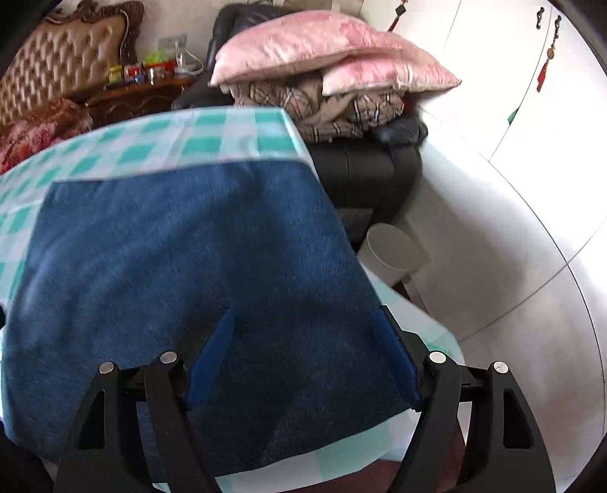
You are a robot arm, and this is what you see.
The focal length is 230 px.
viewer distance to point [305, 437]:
87 mm
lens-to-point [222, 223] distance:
152 mm
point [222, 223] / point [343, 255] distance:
84 mm
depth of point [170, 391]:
53 mm
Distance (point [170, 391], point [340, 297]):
104 mm
